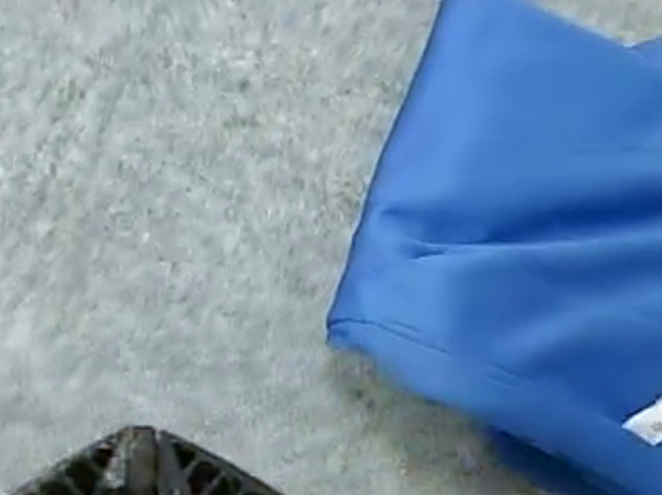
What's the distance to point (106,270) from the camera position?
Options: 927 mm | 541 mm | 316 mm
316 mm

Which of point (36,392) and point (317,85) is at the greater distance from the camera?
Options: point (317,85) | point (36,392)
point (317,85)

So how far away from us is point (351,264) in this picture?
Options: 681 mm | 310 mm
310 mm

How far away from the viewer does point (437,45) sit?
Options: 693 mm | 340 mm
340 mm

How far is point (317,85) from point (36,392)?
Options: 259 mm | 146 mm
146 mm

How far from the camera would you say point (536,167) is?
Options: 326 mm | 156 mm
326 mm

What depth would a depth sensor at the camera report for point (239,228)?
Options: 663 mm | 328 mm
328 mm

